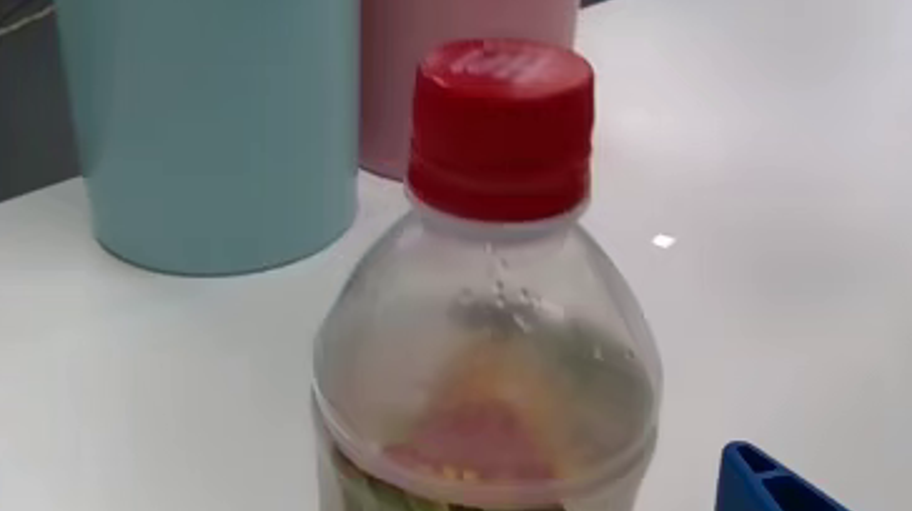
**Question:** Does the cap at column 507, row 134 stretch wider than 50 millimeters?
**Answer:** no

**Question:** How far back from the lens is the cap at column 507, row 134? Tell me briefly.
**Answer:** Its depth is about 155 millimeters.

